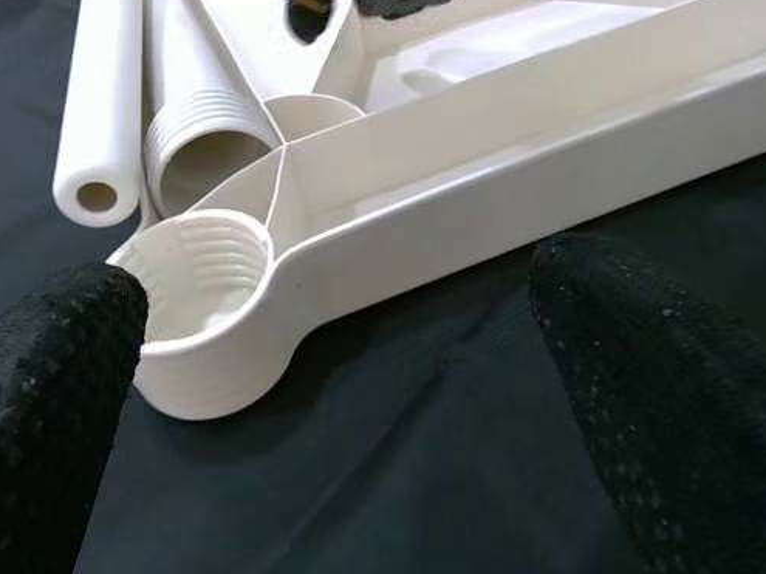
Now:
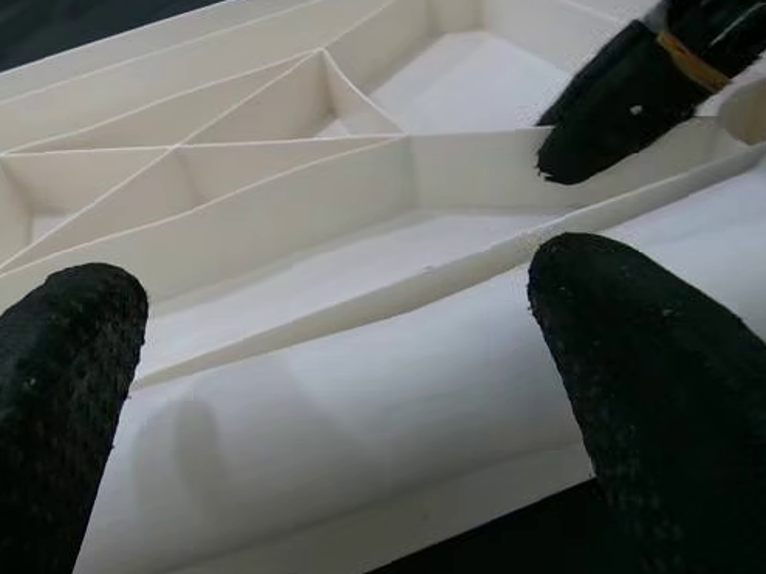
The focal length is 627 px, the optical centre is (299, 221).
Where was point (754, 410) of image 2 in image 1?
on the gripper
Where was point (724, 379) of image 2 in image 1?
on the gripper
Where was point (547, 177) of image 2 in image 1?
hidden
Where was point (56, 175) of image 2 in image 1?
hidden
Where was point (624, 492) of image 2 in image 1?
on the gripper
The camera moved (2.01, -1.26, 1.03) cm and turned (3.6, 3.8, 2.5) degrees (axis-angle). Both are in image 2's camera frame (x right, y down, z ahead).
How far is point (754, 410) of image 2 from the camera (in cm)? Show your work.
Same point in image 1: it moves with the camera, so can't triangulate
Depth ≈ 5.8 cm
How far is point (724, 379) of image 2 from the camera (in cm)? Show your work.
Same point in image 1: it moves with the camera, so can't triangulate
Depth ≈ 6.1 cm
